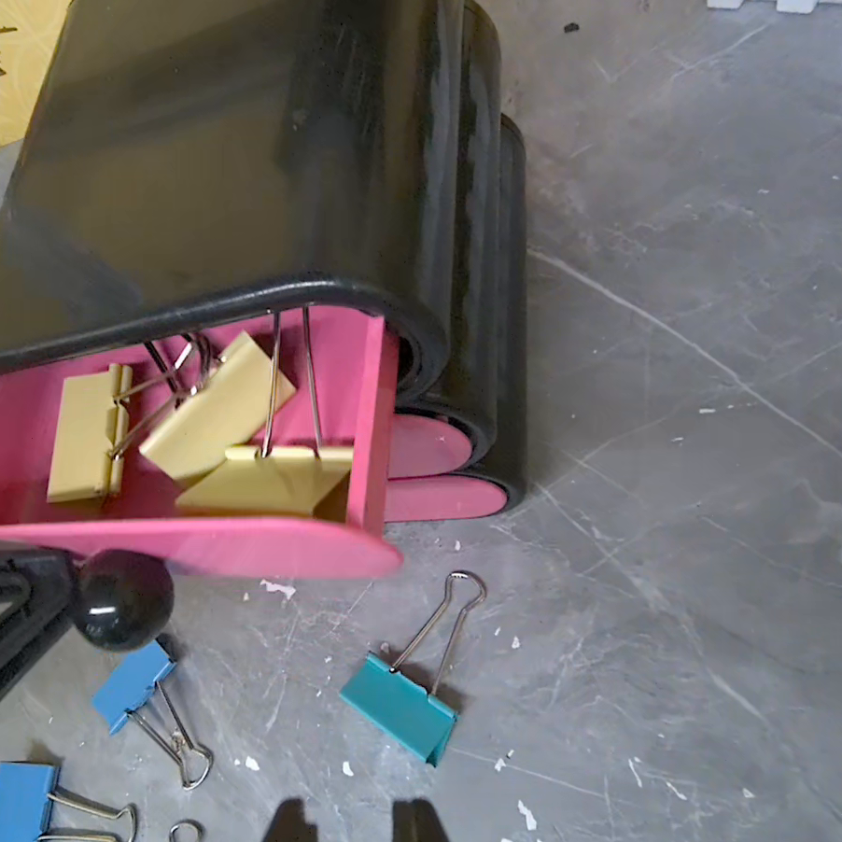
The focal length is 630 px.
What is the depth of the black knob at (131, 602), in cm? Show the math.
Actual span ≈ 3.0 cm
Opposite edges: (77, 593), (171, 609)
Span in the image = √((171 - 77)² + (609 - 593)²) = 95 px
Depth = focal length · actual span / span in the image = 630 · 3.0 / 95 = 19.9 cm
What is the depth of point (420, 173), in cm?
19.0
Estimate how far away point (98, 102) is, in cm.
24.7
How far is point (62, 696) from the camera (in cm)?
39.3
